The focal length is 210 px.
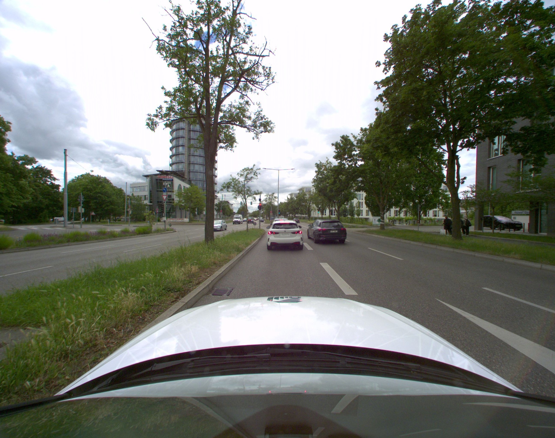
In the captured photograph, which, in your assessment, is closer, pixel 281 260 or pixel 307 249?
pixel 281 260

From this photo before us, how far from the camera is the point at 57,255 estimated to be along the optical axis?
947 cm

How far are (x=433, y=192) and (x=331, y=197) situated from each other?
52.4 feet

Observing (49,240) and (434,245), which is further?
(49,240)

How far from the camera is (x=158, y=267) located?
5226mm

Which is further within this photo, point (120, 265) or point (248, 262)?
point (248, 262)

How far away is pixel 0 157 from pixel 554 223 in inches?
1858

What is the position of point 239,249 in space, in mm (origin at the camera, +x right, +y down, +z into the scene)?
(-1806, 1363, 8930)

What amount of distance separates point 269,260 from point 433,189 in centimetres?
3545

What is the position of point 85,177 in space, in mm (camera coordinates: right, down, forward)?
(-50262, -10218, 53367)

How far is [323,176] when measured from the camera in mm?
35974

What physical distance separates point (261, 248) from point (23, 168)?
31278mm

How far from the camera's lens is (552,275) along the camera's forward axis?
5.30 meters

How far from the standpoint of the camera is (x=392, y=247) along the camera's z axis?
1044cm

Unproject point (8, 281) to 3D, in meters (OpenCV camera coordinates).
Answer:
(-6.95, 1.60, 5.28)

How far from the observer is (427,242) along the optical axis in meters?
10.9

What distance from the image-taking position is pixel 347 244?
1157 centimetres

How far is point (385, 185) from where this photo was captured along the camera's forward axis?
20.8 meters

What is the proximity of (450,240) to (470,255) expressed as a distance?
2435 millimetres

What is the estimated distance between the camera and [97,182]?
50.6 m

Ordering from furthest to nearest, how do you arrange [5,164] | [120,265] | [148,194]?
[148,194]
[5,164]
[120,265]

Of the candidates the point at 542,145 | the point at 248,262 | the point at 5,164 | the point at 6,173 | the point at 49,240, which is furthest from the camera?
the point at 6,173

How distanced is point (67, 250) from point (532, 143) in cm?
2192
